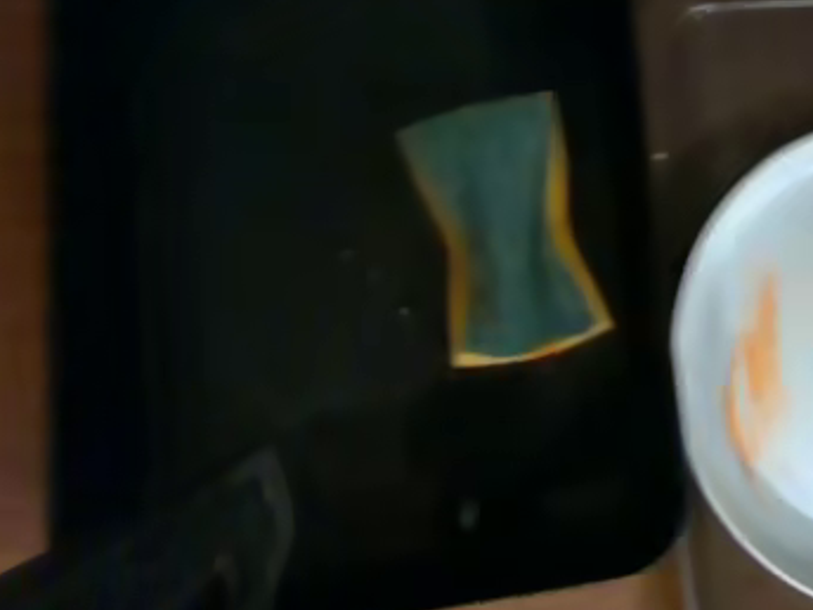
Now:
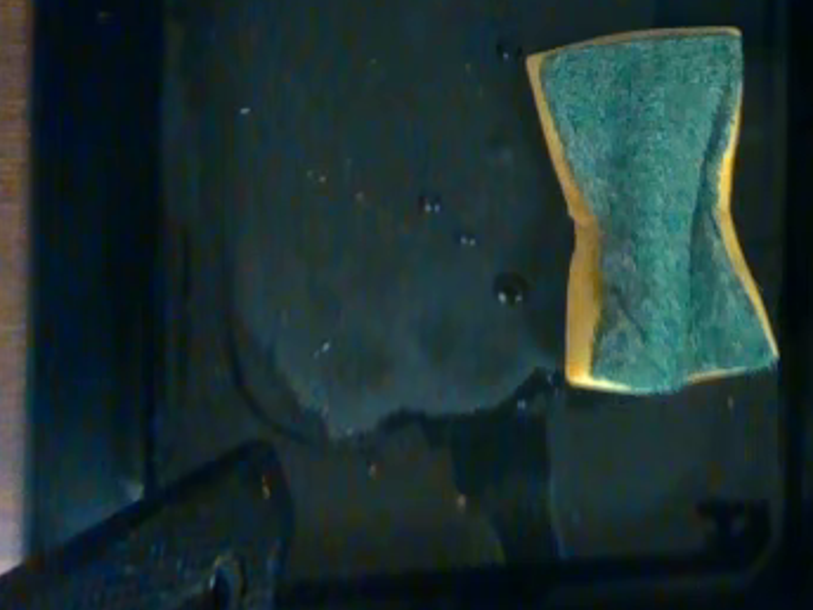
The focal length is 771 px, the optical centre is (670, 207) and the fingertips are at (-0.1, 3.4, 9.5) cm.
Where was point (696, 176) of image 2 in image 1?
[527, 199]
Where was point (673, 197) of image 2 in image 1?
[510, 216]
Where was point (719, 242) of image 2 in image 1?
[551, 245]
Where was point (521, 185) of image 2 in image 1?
[410, 229]
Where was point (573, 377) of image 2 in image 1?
[457, 361]
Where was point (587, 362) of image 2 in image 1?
[467, 349]
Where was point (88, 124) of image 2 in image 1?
[90, 216]
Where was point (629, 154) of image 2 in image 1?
[475, 190]
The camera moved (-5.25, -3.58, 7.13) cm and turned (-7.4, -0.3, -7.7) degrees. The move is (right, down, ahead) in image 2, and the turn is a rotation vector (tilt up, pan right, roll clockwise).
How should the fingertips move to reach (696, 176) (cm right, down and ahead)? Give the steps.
Match in image 1: (527, 199)
Lens distortion: small
Corrected for the turn = (527, 199) rotated by (7.4, 0.3, 7.7) degrees = (539, 80)
Disparity in x = 539 - 696 = -157 px
Pixels from centre = 539 - 670 = -131 px
Depth = (focal length * move right - pixels from centre * move ahead) / disparity = (771 * (-5.25) - (-131) * 7.13) / (-157) = (-4047.75 - (-934.03)) / (-157) = -3113.72 / (-157) = 19.8 cm
Right of the camera = (x - centre x) * depth / focal length = (696 - 670) * 19.8 / 771 = 0.7 cm
Down from the camera = (y - centre y) * depth / focal length = (176 - 207) * 19.8 / 771 = -0.8 cm
From the fingertips = (right, down, depth) - fingertips = (0.7, -0.8, 19.8) - (-0.1, 3.4, 9.5) = (0.8, -4.2, 10.3) cm
Would the fingertips close on that exact spot? no
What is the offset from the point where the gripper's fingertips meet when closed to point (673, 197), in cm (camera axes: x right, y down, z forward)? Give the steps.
Match in image 1: (510, 216)
Lens distortion: small
Corrected for the turn = (510, 216) rotated by (7.4, 0.3, 7.7) degrees = (520, 95)
Disparity in x = 520 - 673 = -153 px
Pixels from centre = 520 - 670 = -150 px
Depth = (focal length * move right - pixels from centre * move ahead) / disparity = (771 * (-5.25) - (-150) * 7.13) / (-153) = (-4047.75 - (-1069.5)) / (-153) = -2978.25 / (-153) = 19.5 cm
Right of the camera = (x - centre x) * depth / focal length = (673 - 670) * 19.5 / 771 = 0.1 cm
Down from the camera = (y - centre y) * depth / focal length = (197 - 207) * 19.5 / 771 = -0.3 cm
From the fingertips = (right, down, depth) - fingertips = (0.1, -0.3, 19.5) - (-0.1, 3.4, 9.5) = (0.2, -3.7, 10.0) cm
Would the fingertips close on that exact spot? no
